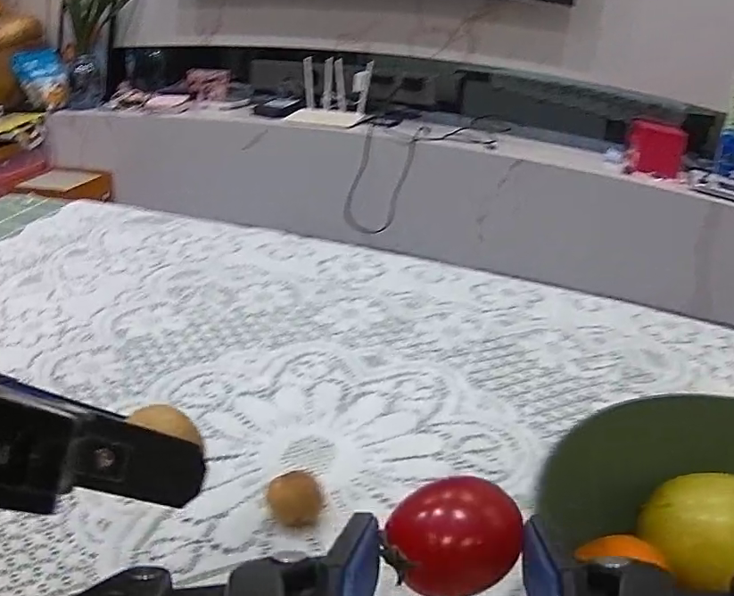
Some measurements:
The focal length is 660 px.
[request] please estimate depth for pixel (525, 495)
Tell me briefly.
[reply] Relative to the camera, pixel (525, 495) sits at a depth of 332mm.
[request] Which is the far one, pixel (675, 193) or pixel (175, 376)? Tell me briefly.
[reply] Measured from the camera, the farther of pixel (675, 193) and pixel (175, 376) is pixel (675, 193).
[request] Compute the depth of pixel (345, 444) in camera coordinates. Tell me briefly.
[reply] Pixel (345, 444) appears at a camera distance of 368mm.
